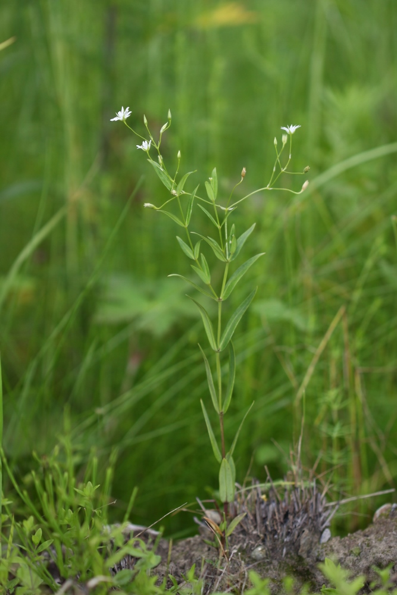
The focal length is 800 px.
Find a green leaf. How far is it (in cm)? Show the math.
Location: (230, 377)
Opposite edges: (225, 412), (231, 341)
Apparent size = √((231 - 225)² + (412 - 341)²) = 71 px
Actual size ≈ 3.8 cm
Depth = focal length × actual size / apparent size = 800 × 3.8 / 71 = 42.8 cm
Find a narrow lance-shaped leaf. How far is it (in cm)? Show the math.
Location: (210, 382)
Opposite edges: (199, 344), (218, 413)
Apparent size = √((218 - 199)² + (413 - 344)²) = 72 px
Actual size ≈ 3.8 cm
Depth = focal length × actual size / apparent size = 800 × 3.8 / 72 = 42.2 cm
